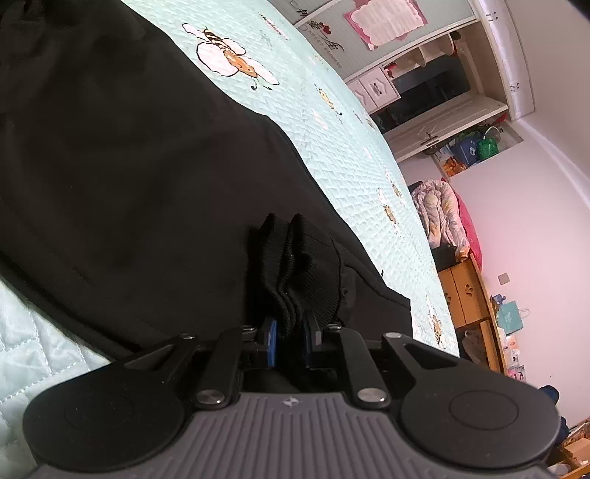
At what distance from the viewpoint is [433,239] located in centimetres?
159.2

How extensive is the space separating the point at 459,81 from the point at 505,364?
3.516 meters

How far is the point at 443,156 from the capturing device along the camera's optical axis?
2.626m

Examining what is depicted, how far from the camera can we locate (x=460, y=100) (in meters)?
2.625

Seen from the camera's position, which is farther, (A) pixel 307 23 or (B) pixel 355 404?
(A) pixel 307 23

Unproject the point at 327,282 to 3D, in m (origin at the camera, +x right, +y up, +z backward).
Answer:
(0.023, -0.019, -0.171)

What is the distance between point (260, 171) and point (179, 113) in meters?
0.081

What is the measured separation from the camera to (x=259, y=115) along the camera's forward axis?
250 millimetres

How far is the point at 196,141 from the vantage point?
0.160 metres

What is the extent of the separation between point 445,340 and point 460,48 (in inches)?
112.39

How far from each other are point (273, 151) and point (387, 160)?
43.85 inches

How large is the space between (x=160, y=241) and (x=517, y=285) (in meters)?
2.365

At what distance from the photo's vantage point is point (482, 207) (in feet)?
6.806

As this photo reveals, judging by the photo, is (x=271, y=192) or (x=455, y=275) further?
(x=455, y=275)

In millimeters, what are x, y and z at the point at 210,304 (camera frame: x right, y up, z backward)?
(-38, -25, -126)

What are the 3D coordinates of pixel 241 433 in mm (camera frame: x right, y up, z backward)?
(-11, -42, -52)

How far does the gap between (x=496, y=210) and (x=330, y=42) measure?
81.53 inches

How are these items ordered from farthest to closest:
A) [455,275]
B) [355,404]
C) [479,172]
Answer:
1. [479,172]
2. [455,275]
3. [355,404]

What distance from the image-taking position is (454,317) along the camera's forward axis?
1.426m

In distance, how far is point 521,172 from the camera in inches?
73.88

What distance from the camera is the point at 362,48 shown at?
1818 millimetres

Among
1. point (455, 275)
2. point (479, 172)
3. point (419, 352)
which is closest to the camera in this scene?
point (419, 352)

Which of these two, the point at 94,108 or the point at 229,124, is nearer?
the point at 94,108
